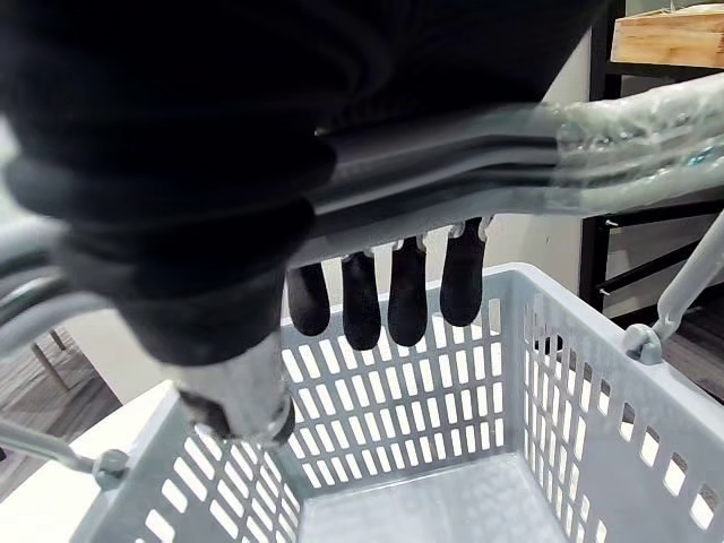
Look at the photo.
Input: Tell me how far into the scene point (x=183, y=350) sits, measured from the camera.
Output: 6.2 cm
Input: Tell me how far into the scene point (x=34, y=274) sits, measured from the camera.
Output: 6.1 cm
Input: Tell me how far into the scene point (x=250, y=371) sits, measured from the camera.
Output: 7.0 cm
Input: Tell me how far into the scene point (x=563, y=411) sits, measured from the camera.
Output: 21.5 cm
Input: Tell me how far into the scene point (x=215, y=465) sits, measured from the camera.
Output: 21.5 cm
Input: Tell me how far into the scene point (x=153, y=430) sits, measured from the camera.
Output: 17.7 cm
